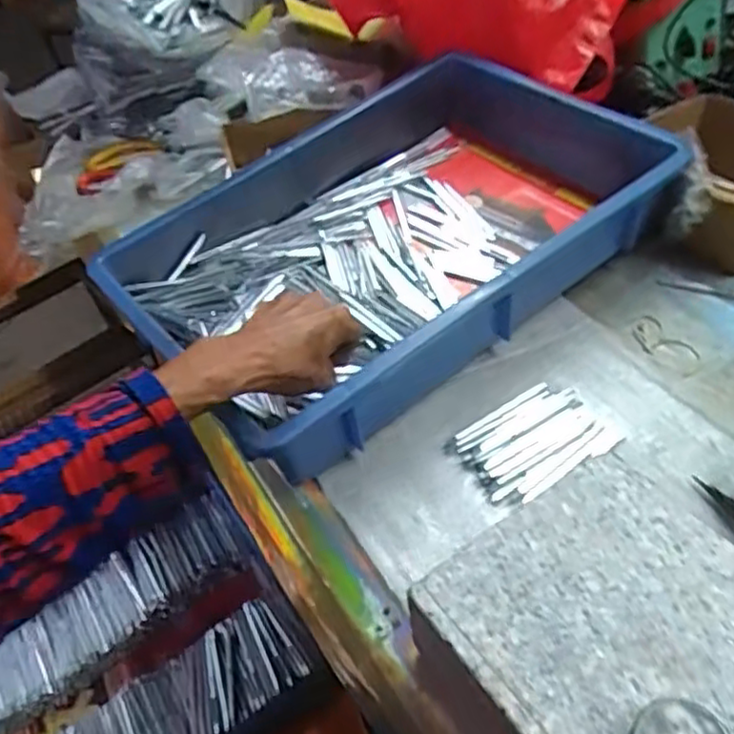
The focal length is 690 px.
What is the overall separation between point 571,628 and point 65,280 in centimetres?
104.0

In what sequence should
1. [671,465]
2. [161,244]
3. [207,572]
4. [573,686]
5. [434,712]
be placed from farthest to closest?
1. [207,572]
2. [161,244]
3. [671,465]
4. [434,712]
5. [573,686]

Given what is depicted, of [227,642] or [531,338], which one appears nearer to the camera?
[531,338]

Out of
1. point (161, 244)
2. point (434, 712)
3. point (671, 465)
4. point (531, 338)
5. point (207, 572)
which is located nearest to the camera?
point (434, 712)

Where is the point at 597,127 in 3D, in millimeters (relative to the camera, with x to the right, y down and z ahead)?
(219, -228, 658)

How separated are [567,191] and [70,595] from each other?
0.657 metres

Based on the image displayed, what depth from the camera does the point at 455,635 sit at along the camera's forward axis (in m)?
0.326

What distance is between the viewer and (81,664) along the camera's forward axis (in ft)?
2.243

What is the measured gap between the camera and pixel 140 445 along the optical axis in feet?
1.234

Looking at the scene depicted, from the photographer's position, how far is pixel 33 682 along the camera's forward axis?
0.695m

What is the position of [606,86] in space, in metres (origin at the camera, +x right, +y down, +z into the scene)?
(0.258, -0.302, 0.744)

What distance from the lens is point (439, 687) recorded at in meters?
0.389

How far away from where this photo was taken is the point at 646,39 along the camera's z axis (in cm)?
72.4

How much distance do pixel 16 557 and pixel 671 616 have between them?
1.029 feet

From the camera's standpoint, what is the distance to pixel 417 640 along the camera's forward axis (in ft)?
1.314

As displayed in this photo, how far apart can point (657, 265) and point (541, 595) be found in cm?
37.7

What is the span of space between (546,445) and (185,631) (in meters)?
0.462

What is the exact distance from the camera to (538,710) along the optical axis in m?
0.299

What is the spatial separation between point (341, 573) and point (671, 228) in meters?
0.388

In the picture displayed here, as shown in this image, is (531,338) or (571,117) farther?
(571,117)

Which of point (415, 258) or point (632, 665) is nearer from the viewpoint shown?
point (632, 665)

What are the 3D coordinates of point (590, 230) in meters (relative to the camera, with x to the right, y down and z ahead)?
(0.168, -0.103, 0.521)

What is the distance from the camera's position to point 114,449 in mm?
370
